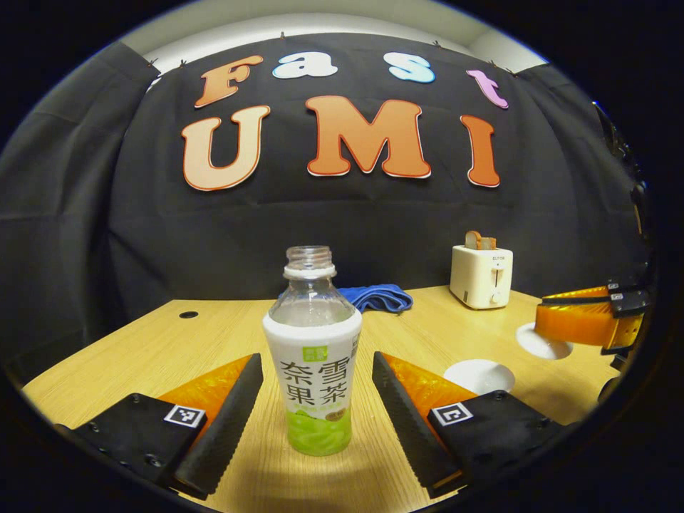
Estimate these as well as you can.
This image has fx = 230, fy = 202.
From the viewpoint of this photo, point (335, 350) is 109 millimeters away.
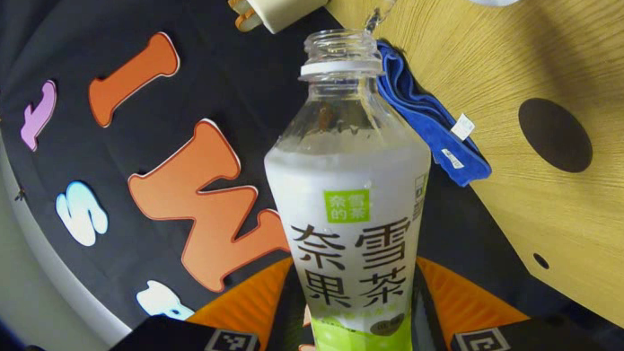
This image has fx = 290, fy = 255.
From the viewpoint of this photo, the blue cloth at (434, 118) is 435 millimeters away.
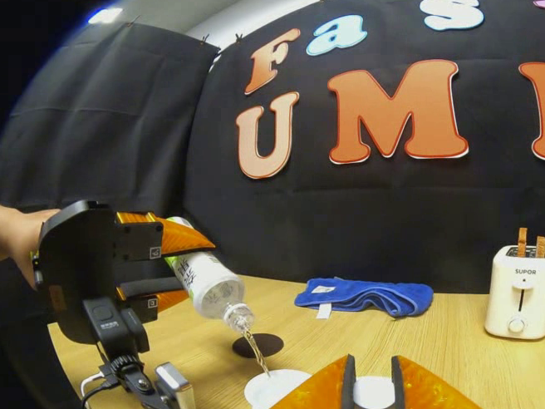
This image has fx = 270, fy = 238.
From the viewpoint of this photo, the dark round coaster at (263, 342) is 425 millimeters away.
